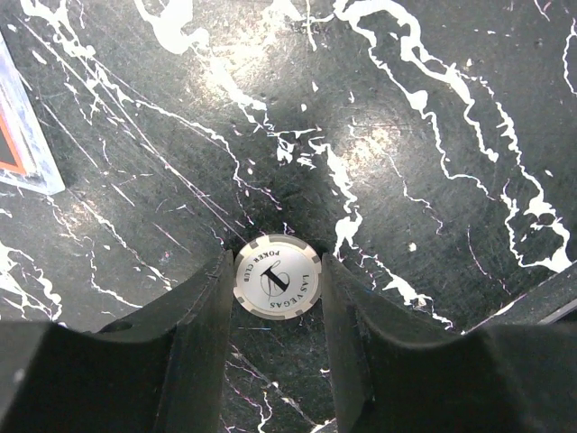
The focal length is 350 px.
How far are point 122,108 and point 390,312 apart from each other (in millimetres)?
117

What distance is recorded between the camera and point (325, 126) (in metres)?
0.135

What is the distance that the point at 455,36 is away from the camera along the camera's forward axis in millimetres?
126

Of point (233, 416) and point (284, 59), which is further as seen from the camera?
point (233, 416)

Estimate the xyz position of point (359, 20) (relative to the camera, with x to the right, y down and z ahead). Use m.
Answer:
(0.027, -0.070, 0.124)

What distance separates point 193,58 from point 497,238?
5.63 inches

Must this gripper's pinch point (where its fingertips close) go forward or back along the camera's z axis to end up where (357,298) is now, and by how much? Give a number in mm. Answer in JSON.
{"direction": "back", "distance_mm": 55}

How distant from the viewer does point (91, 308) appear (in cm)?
15.8

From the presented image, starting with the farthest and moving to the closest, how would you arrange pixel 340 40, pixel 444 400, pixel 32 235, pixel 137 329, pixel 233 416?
pixel 233 416, pixel 32 235, pixel 340 40, pixel 137 329, pixel 444 400

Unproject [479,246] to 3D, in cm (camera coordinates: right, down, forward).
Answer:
(8.5, 1.2, 15.1)

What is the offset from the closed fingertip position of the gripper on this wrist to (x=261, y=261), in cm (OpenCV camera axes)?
(-0.7, -0.1, -0.2)

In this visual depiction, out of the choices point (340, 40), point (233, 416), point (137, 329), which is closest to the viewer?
point (137, 329)

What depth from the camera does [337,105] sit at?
13.2cm

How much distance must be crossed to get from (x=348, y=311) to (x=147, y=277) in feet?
0.332

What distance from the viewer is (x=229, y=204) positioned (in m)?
0.144

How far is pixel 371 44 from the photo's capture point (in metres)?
0.126

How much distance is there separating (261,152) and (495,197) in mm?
98

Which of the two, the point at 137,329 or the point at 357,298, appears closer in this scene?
the point at 137,329

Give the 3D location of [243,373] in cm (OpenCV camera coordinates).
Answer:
(-1.8, 7.4, 17.0)

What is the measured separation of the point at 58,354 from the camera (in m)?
0.036

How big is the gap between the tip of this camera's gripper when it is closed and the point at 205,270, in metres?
0.039

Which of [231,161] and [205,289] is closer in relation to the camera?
[205,289]

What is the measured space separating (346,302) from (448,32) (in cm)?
10.4

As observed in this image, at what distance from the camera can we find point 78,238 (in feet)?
0.484

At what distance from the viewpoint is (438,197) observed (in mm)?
144

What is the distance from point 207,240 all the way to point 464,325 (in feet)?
0.408

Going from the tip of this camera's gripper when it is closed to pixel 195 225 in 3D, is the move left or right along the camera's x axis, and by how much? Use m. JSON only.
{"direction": "left", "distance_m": 0.034}
